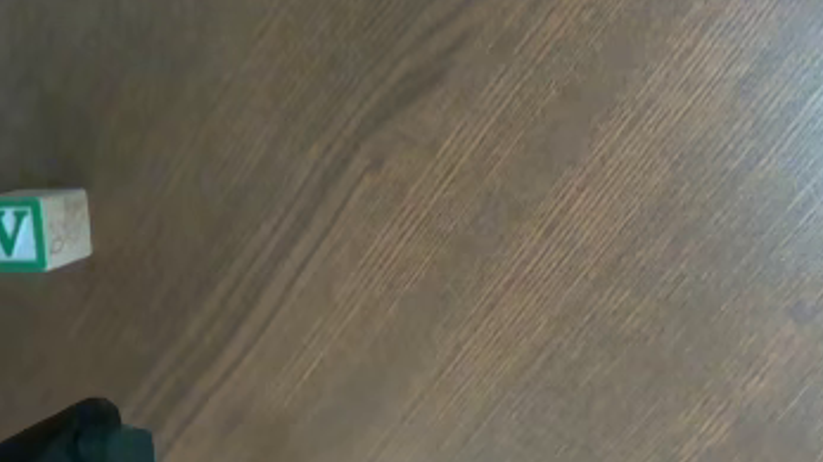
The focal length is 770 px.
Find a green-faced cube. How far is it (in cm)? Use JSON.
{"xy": [29, 226], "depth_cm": 30.4}
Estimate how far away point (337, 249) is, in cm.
32.6
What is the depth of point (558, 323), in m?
0.32
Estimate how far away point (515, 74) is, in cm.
31.2
